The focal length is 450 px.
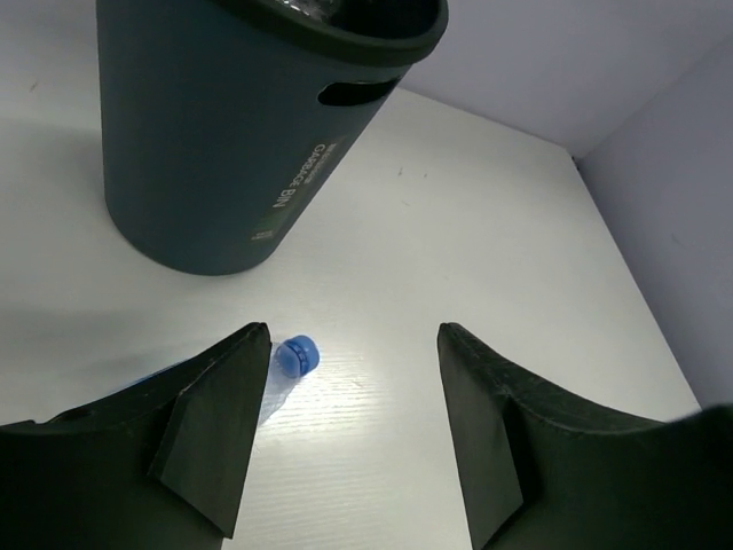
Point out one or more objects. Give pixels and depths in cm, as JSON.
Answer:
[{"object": "cap", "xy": [298, 355], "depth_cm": 34.9}, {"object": "bin", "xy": [229, 138], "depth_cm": 24.4}]

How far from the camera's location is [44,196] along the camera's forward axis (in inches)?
13.60

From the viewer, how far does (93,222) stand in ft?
1.159

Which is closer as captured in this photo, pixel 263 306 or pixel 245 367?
pixel 245 367

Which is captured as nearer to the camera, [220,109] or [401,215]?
[220,109]

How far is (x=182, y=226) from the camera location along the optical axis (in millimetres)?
315

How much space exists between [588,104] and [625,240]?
0.258 metres

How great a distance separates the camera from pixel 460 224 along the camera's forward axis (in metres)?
0.593

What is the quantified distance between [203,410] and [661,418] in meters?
0.674

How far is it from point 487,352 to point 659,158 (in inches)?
34.34

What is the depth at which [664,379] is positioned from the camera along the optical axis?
0.643 metres

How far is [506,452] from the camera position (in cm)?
7.7

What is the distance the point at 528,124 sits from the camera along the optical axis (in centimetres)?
82.4

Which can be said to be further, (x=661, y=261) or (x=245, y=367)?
(x=661, y=261)

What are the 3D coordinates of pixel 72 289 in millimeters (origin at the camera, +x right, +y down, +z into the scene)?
(-216, 6, 322)

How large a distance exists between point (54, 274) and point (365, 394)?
259mm

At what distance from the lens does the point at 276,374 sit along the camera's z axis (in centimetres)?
36.5

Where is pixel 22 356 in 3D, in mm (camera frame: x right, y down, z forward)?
(-225, 49, 287)
